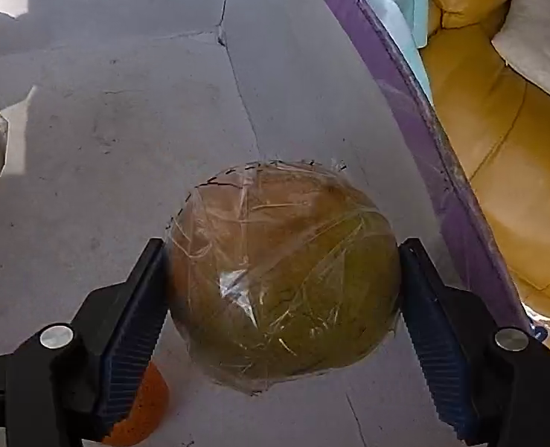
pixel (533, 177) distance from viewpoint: 63.5 cm
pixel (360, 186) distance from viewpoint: 16.0 cm
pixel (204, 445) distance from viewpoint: 17.6 cm
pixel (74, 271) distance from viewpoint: 19.7 cm
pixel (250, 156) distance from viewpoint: 24.4 cm
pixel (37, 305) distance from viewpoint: 18.6 cm
